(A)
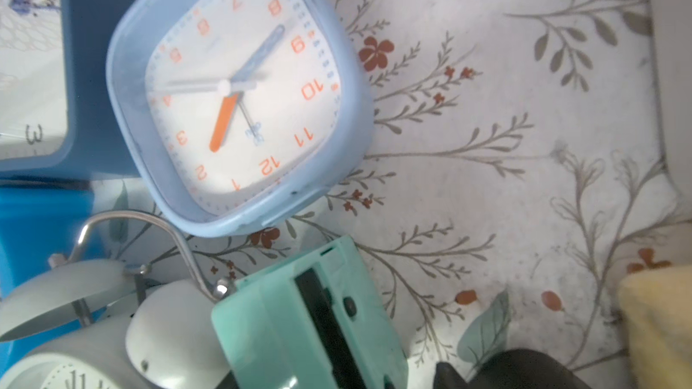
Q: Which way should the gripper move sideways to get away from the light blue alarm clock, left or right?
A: Right.
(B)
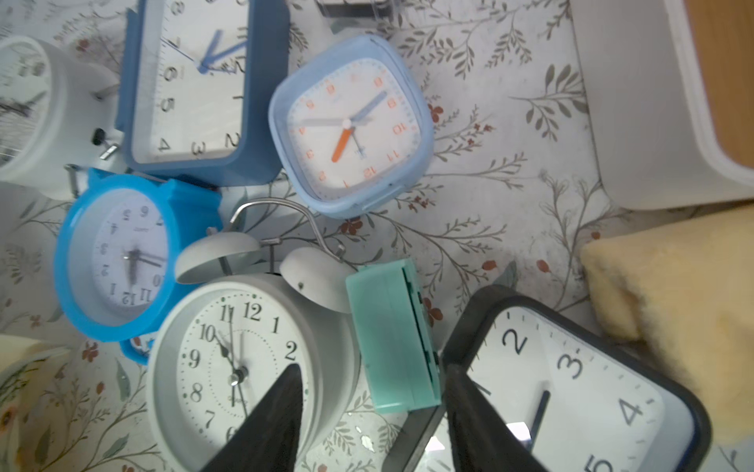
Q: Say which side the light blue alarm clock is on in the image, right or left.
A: Left.
